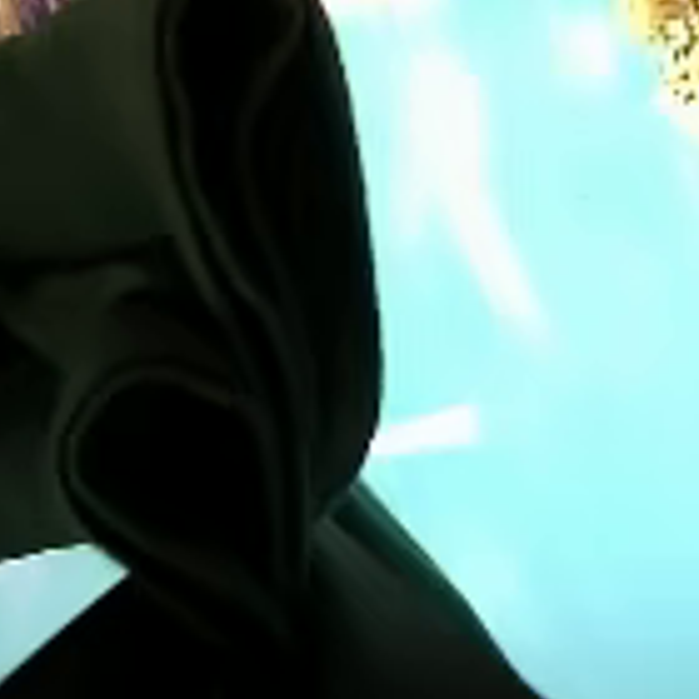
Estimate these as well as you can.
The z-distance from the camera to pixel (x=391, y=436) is 17.2 in.
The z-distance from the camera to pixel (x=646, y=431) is 16.5 in.
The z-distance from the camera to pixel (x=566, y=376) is 16.6 in.
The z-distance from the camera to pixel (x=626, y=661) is 16.8 in.
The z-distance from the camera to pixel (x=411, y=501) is 17.3 in.
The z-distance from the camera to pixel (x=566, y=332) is 16.5 in.
